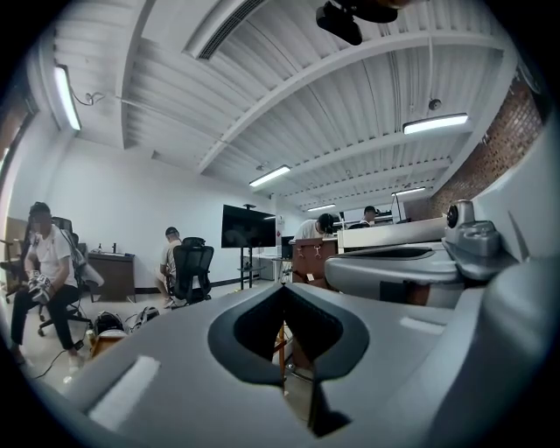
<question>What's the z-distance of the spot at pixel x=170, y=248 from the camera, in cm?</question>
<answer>I'd say 140.8 centimetres.</answer>
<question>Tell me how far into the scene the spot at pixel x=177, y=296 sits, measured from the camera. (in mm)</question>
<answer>Depth: 1190 millimetres.</answer>
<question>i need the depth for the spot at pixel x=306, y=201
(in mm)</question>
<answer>About 5283 millimetres.</answer>
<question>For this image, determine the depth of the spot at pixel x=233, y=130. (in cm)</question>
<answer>178.7 centimetres, roughly.</answer>
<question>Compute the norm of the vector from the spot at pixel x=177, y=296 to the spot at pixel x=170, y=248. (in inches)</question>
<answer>It comes to 24.3 inches.</answer>
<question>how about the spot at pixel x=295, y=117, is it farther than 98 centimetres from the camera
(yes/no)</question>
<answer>yes</answer>
